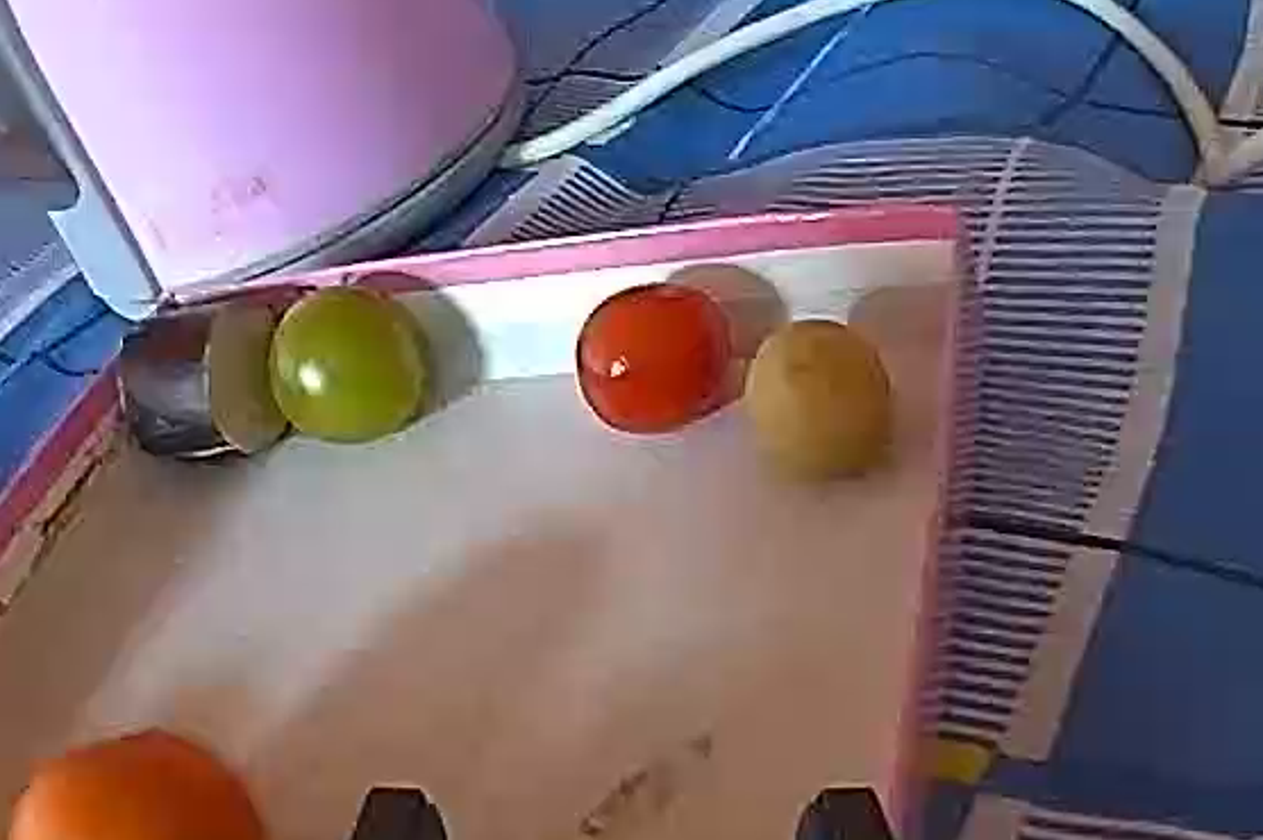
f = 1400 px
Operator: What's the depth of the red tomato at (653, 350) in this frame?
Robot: 25.8cm
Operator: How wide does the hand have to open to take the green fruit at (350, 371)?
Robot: 3.3cm
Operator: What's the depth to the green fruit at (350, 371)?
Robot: 28.5cm
